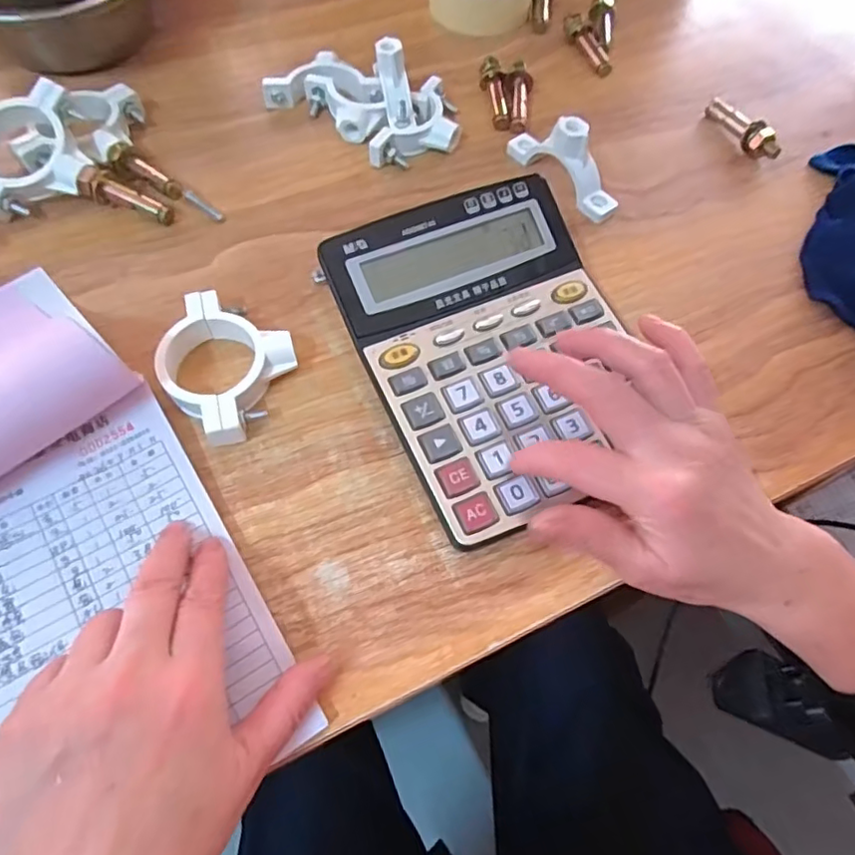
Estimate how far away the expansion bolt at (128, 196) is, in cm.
37.3
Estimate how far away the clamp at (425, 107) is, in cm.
40.6
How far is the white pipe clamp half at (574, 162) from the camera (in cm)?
38.8
